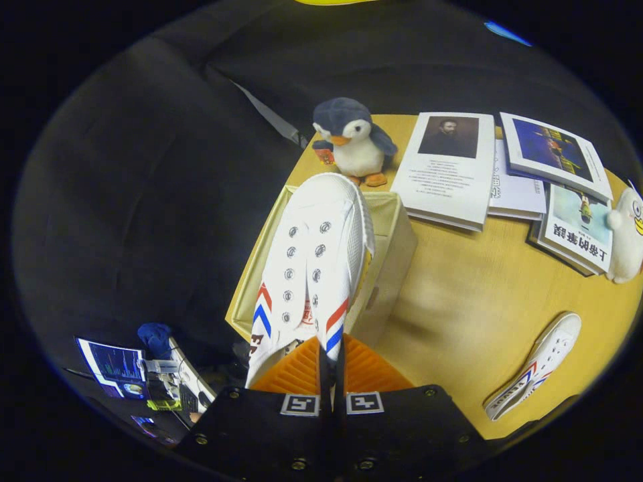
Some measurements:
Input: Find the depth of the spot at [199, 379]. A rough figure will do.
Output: 601 mm
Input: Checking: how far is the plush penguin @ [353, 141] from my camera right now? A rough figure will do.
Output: 345 mm
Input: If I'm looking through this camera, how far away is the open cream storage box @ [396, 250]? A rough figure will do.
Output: 267 mm
